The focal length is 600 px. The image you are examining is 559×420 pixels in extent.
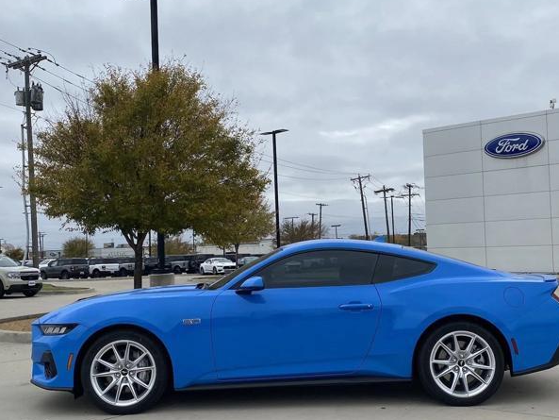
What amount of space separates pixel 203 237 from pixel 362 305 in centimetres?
812

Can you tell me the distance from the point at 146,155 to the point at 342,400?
6.58 metres

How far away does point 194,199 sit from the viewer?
1113cm

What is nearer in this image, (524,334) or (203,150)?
(524,334)

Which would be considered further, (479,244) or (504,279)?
(479,244)

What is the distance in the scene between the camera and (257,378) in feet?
17.0

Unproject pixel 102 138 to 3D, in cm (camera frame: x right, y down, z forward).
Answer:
(-315, -127, 1074)

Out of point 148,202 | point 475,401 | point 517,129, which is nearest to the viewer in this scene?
point 475,401

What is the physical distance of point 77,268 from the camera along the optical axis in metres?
48.4

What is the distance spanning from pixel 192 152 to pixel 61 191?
2397 millimetres

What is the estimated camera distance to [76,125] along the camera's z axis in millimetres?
11606

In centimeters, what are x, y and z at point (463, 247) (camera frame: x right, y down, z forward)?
(856, 176, 2796)

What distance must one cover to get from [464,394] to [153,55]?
9.78 metres

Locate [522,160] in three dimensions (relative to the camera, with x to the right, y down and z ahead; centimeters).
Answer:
(1065, -215, 2630)

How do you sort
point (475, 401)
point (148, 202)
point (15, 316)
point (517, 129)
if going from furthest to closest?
point (517, 129)
point (15, 316)
point (148, 202)
point (475, 401)

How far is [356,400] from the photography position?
5535 millimetres

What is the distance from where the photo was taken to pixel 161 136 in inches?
435

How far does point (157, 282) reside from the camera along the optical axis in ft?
42.5

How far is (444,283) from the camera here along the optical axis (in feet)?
17.4

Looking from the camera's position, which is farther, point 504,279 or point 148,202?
point 148,202

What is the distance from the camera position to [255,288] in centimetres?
516

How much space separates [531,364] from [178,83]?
27.9ft

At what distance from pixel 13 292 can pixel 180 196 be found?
42.0ft
